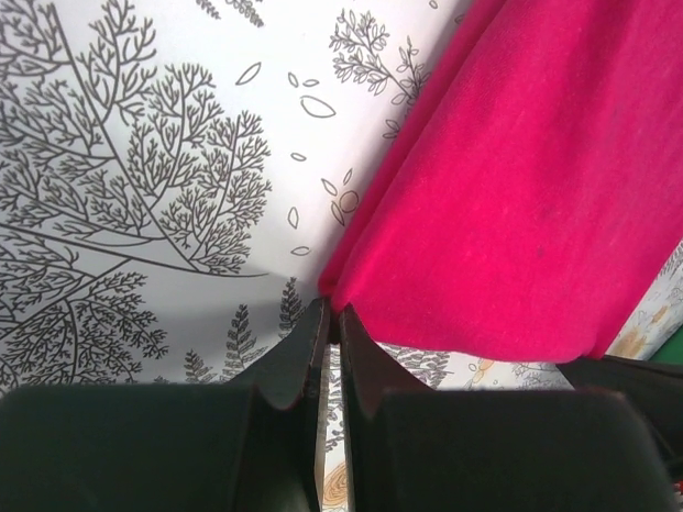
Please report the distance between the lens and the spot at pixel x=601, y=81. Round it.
About 15 cm
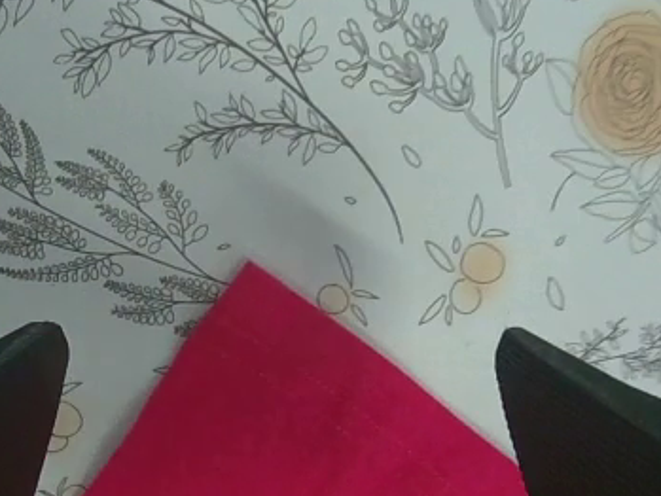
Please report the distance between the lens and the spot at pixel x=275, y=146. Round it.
About 18 cm
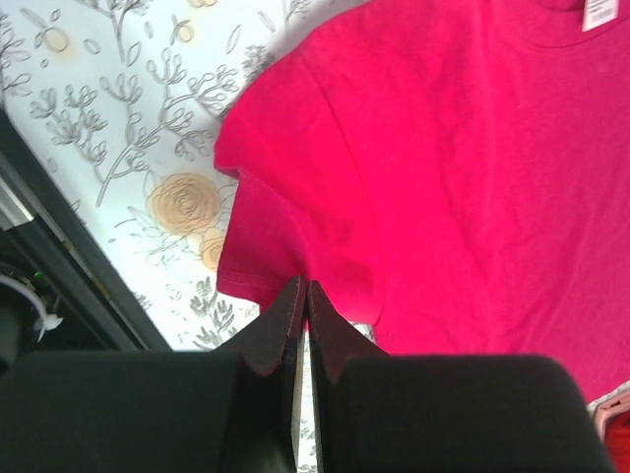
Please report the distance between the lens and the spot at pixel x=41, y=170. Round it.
About 19 cm
